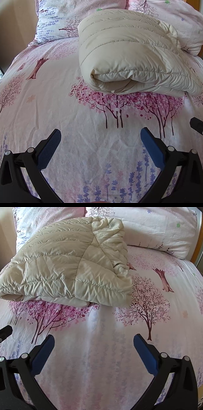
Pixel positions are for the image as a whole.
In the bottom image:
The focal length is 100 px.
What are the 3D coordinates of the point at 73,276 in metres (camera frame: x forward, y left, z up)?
(0.122, 0.038, 0.043)

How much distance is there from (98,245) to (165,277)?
0.208 m

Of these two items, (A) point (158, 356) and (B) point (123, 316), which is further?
(B) point (123, 316)

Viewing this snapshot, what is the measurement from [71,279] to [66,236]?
0.109 m

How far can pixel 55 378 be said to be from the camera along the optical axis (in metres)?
0.102

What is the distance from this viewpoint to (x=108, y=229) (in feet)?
0.578

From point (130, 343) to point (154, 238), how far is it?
0.413m

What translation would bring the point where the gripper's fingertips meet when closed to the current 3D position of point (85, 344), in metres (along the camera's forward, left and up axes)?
(0.008, 0.015, -0.017)

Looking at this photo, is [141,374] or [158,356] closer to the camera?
[158,356]

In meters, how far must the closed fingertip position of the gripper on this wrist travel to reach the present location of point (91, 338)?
0.017

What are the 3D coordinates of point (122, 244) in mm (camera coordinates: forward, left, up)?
(184, -51, 150)

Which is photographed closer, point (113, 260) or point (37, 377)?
point (37, 377)

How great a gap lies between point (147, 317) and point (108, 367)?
10.8cm

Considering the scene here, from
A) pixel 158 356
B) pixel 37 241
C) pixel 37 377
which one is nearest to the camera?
pixel 158 356

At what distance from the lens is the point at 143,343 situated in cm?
9.0

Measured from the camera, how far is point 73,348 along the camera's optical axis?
13.2 cm

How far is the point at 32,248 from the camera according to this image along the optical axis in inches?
4.82

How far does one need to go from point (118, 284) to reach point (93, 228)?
0.173 m

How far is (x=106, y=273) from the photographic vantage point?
0.133 m

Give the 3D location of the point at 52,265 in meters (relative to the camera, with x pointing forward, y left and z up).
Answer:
(0.117, 0.070, 0.063)

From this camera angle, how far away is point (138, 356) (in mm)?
125

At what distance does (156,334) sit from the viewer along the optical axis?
143 millimetres

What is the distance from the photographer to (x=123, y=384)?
102 millimetres

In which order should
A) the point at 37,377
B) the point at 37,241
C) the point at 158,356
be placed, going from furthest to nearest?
the point at 37,241, the point at 37,377, the point at 158,356

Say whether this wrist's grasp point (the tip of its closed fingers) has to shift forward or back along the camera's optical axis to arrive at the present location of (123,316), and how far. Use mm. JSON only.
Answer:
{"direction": "forward", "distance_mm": 34}

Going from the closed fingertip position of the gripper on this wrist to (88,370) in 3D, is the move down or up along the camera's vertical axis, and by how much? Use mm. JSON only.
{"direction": "down", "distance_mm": 49}

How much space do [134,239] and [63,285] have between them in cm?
36.8
